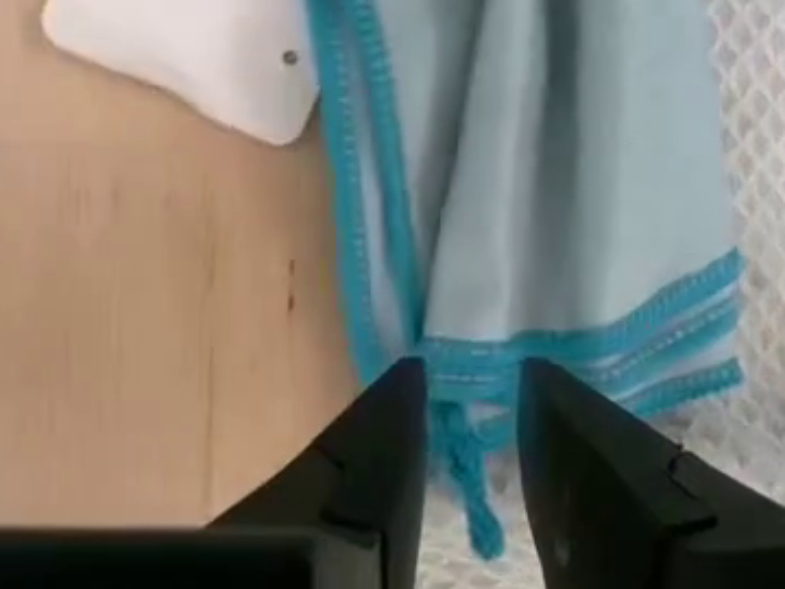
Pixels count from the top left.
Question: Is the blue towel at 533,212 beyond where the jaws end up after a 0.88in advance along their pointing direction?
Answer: Yes.

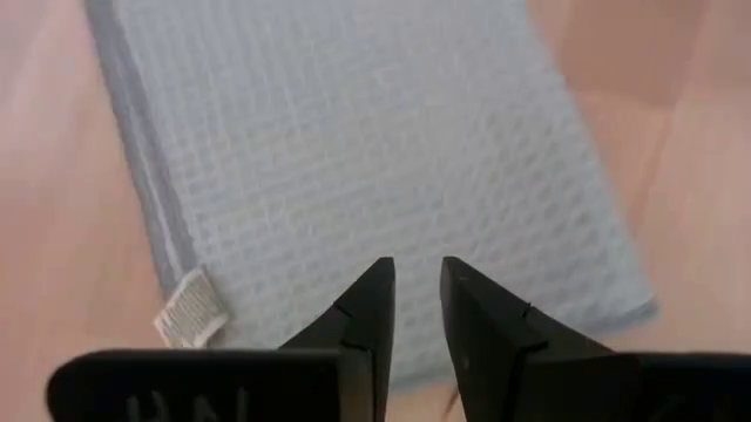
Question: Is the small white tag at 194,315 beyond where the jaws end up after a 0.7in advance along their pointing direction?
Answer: Yes.

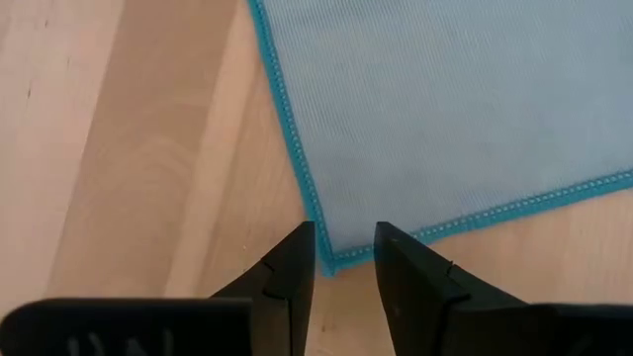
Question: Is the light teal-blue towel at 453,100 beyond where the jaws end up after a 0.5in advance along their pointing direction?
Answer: Yes.

